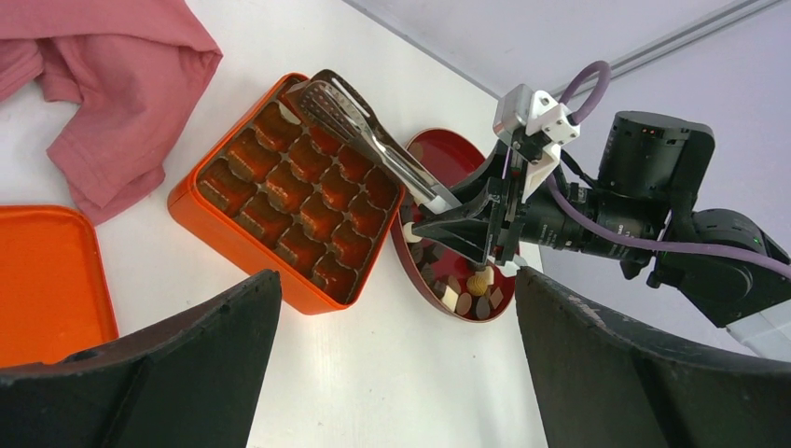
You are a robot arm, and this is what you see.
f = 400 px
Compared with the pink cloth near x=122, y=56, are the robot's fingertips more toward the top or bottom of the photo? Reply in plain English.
The robot's fingertips are closer to the bottom edge than the pink cloth near x=122, y=56.

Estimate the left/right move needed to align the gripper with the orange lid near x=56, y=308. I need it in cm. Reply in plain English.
The left-right offset of the orange lid near x=56, y=308 with respect to the end effector is 23.2 centimeters to the left.

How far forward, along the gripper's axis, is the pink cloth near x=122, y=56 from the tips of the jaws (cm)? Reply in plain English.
In the pointing direction, the distance still to close between the jaws and the pink cloth near x=122, y=56 is 20.7 centimeters.

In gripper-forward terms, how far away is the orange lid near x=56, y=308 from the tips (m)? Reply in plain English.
To be level with the orange lid near x=56, y=308, the gripper must still advance 0.049 meters.

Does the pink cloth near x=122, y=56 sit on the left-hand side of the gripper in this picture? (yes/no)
yes

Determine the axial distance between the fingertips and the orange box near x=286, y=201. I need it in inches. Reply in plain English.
The fingertips would draw level with the orange box near x=286, y=201 after a forward move of 6.9 inches.

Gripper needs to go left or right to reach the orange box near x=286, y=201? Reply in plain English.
From the hand's current position, the orange box near x=286, y=201 is to the left.

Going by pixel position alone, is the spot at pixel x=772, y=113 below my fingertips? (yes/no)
No.

